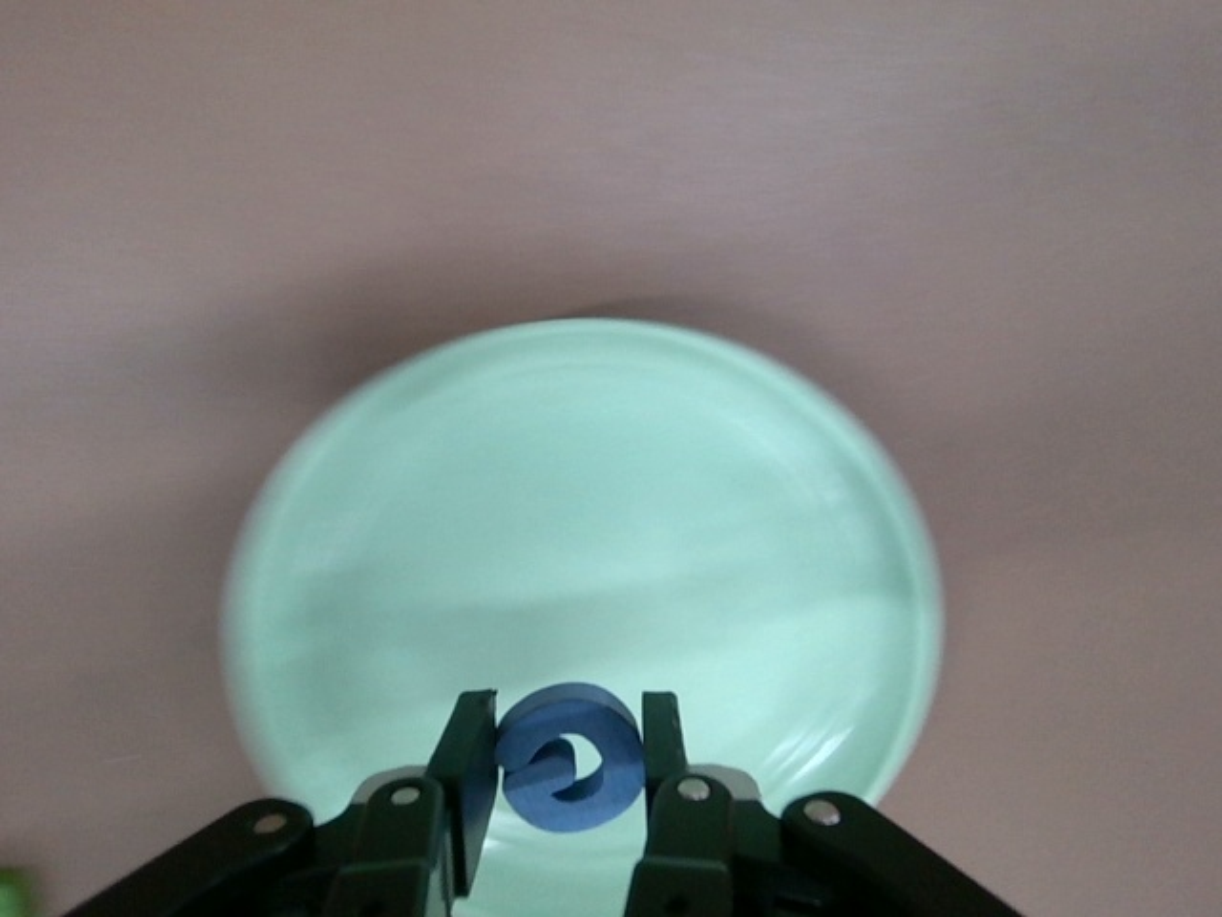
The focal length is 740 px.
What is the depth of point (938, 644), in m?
0.239
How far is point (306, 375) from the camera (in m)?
0.213
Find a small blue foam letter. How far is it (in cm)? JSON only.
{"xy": [568, 763], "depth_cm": 14.6}
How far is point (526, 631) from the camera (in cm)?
23.0
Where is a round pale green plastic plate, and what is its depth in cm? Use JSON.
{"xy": [575, 518], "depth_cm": 22.1}
